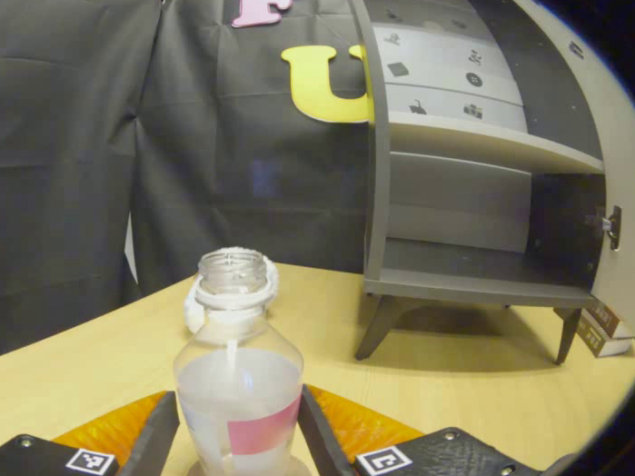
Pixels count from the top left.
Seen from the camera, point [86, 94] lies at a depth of 61.6 cm.
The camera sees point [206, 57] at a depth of 74.5 cm.
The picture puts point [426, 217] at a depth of 56.3 cm.
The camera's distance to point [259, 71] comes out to 74.6 cm.
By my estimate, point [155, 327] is 42.4 cm from the camera.
